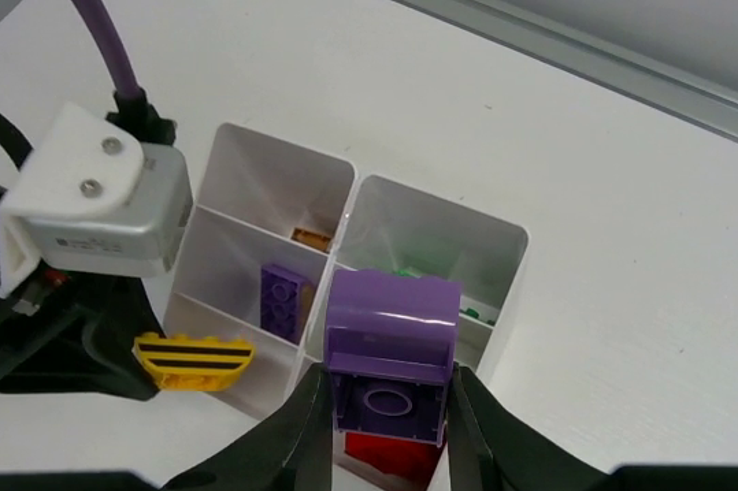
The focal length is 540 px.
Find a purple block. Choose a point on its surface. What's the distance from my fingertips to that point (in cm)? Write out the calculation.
Where the fingertips would meet: at (392, 377), depth ≈ 14.9 cm
Purple block: at (390, 326), depth ≈ 12.6 cm
Forward = object depth - fingertip depth = 12.6 - 14.9 = -2.3 cm
Right of the fingertips ≈ 0.0 cm
Down from the fingertips ≈ -1.5 cm
Distance = sqrt(forward^2 + right^2 + down^2) = sqrt((-2.3)^2 + 0.0^2 + (-1.5)^2) = 2.7 cm
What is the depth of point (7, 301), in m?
0.19
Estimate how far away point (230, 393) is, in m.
0.33
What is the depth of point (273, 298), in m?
0.37
